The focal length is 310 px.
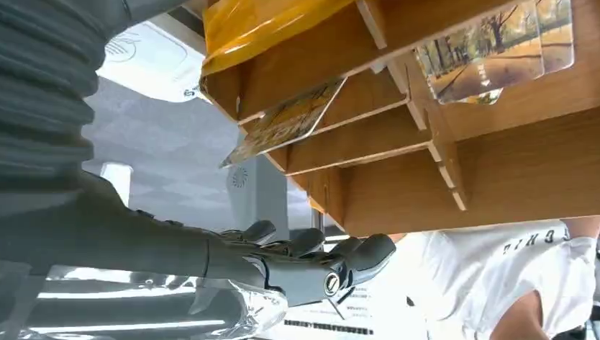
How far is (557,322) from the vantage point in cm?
69.6

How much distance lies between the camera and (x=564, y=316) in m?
0.69

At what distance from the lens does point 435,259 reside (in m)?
0.69

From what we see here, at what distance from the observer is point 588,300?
70.1 cm

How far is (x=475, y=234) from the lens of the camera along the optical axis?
687 millimetres

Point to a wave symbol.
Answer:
(121, 49)

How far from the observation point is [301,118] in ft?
0.42

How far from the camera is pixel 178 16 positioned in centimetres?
18.5

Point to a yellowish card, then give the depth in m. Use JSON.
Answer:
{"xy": [288, 121], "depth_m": 0.134}

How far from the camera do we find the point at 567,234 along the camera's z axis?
71.2 cm
